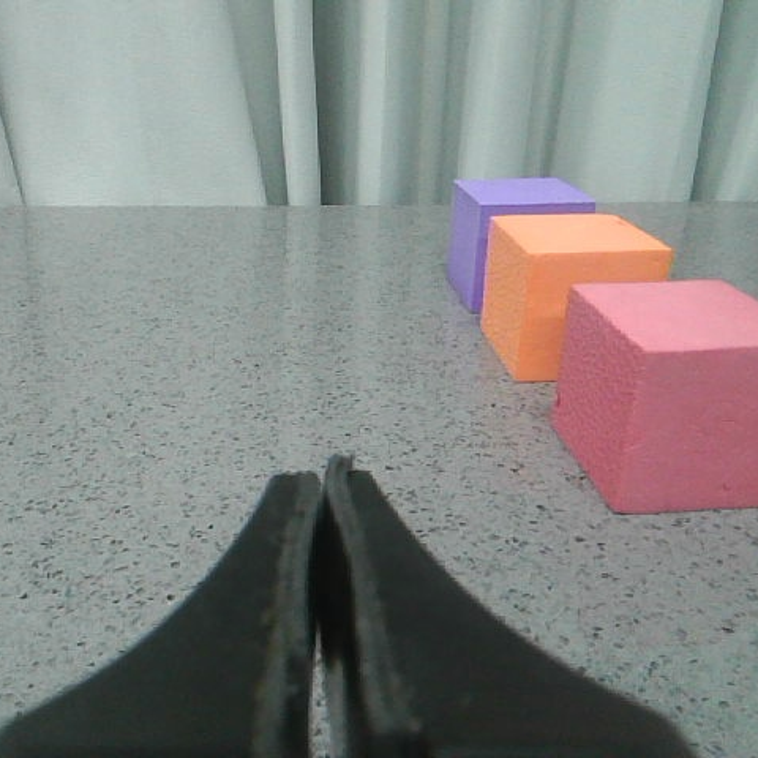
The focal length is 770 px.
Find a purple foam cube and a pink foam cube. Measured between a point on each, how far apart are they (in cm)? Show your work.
Purple foam cube: at (480, 198), depth ≈ 41.0 cm
Pink foam cube: at (687, 382), depth ≈ 23.5 cm
Gap in the image plane ≈ 9.2 cm
Depth gap = 41.0 - 23.5 = 17.5 cm
Distance = √(gap in the image plane² + depth gap²) = √(9.2² + 17.5²) = 19.8 cm
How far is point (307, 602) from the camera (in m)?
0.09
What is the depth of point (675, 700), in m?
0.19
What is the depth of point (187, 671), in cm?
6.6
